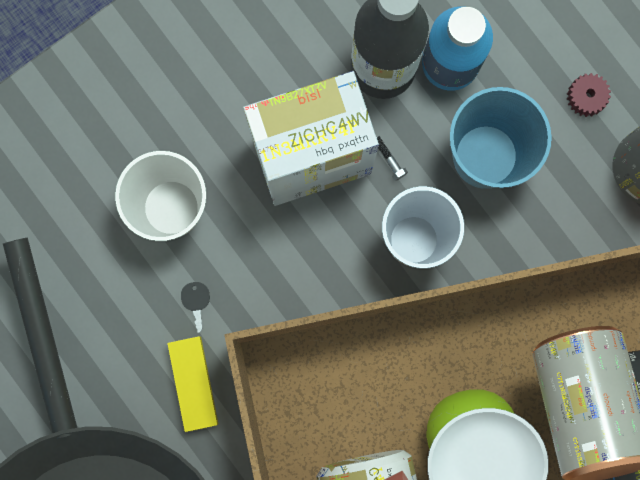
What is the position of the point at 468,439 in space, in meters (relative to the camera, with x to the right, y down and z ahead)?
(0.122, 0.164, 1.102)

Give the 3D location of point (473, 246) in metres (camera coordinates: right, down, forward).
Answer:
(0.138, 0.006, 1.204)

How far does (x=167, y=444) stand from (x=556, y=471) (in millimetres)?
344

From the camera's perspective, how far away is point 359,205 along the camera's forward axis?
1207mm

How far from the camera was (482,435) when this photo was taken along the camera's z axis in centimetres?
110.1

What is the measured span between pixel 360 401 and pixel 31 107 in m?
0.398

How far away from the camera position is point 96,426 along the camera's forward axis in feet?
3.896

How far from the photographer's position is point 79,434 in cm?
114.7

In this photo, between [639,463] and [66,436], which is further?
[66,436]

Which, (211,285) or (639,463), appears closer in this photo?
(639,463)

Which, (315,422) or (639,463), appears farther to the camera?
(315,422)

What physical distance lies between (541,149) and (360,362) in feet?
0.808

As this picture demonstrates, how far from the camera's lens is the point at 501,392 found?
1.188 metres

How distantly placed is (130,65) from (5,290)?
0.761 feet

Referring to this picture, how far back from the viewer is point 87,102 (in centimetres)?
121.6

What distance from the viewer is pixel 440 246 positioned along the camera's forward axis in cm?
117.3

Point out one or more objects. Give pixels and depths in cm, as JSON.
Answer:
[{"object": "cup", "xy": [160, 195], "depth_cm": 120.4}]

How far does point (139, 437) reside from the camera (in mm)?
1142
